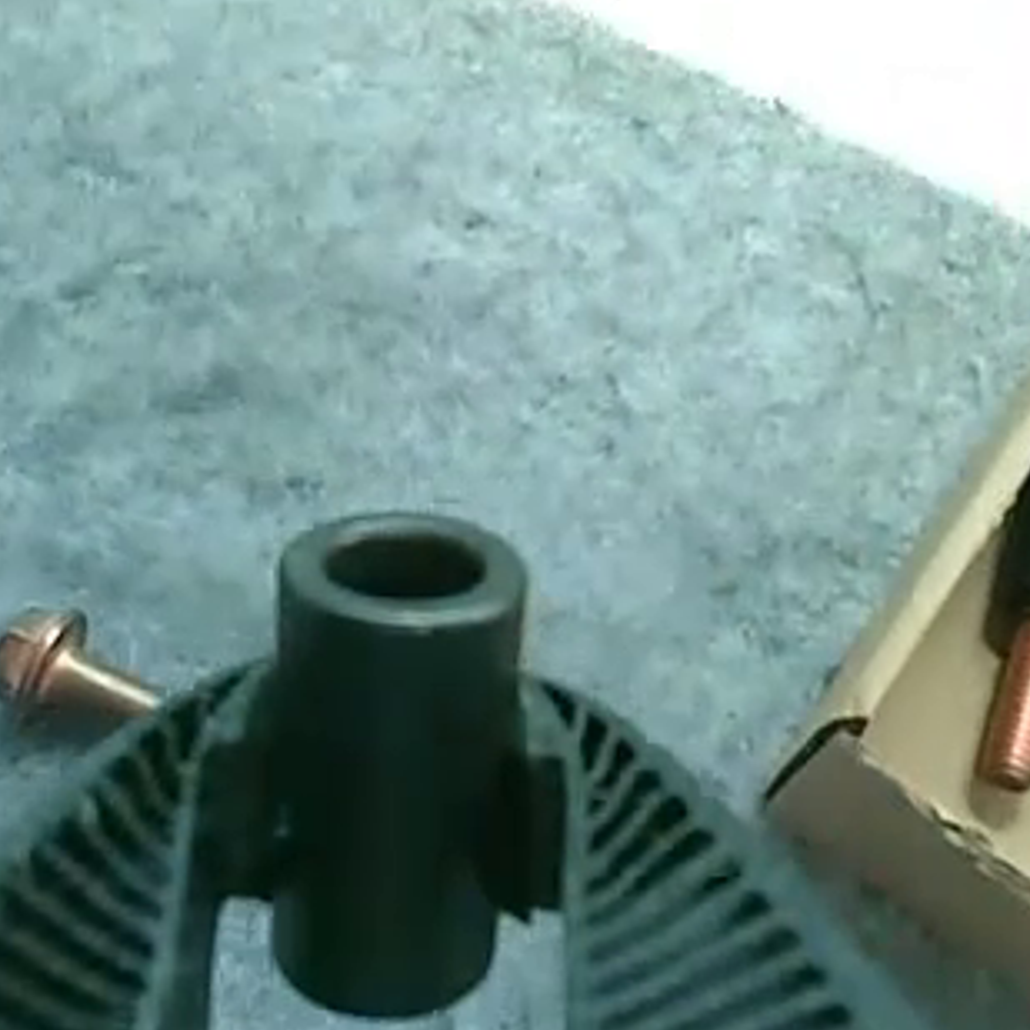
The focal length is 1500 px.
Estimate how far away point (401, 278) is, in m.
0.29
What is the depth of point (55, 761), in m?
0.24
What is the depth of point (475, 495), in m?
0.27
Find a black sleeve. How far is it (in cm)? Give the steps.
Pixel: (401, 741)
Endpoints: (378, 1018), (400, 515)
Size in pixels = sqrt((400 - 378)^2 + (1018 - 515)^2) = 503 px
Physical size: about 3.7 cm
Depth = focal length * physical size / size in pixels = 1500 * 3.7 / 503 = 11.0 cm
